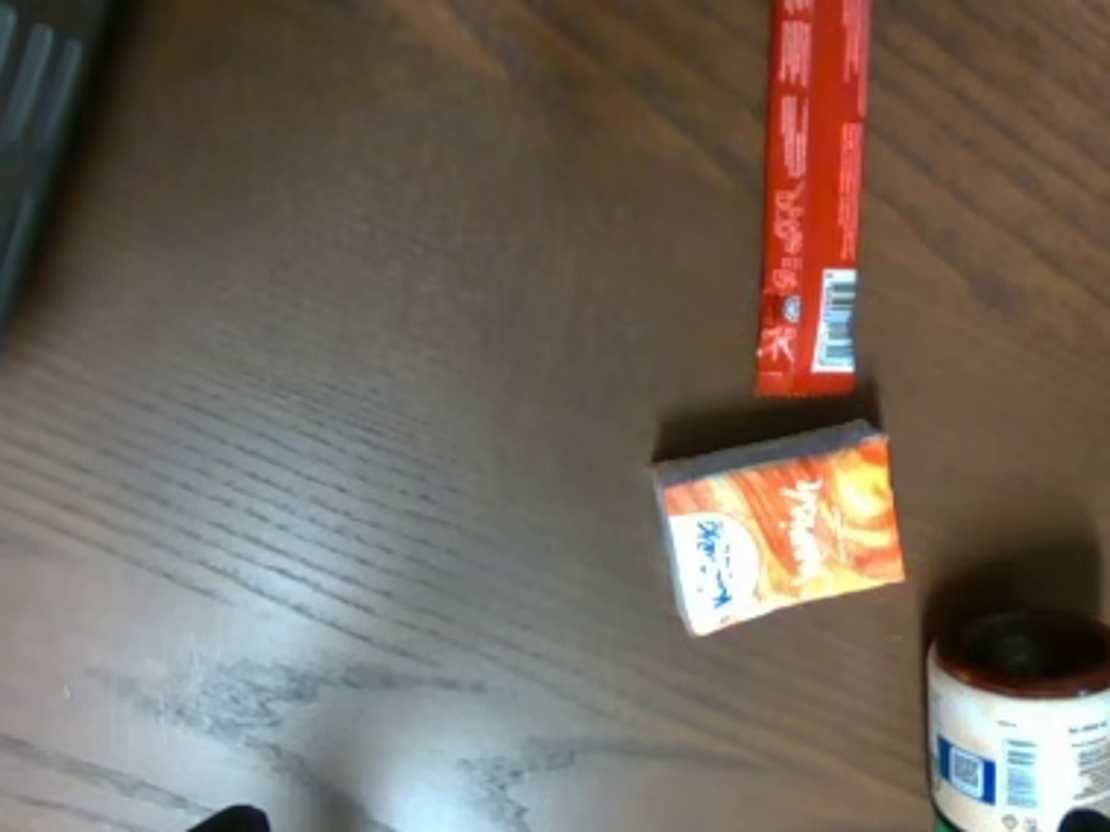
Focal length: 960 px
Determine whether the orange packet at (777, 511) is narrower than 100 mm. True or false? true
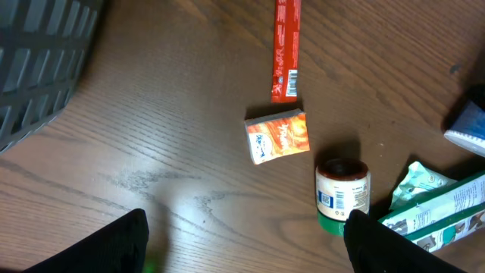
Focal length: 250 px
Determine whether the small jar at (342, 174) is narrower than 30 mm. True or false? false
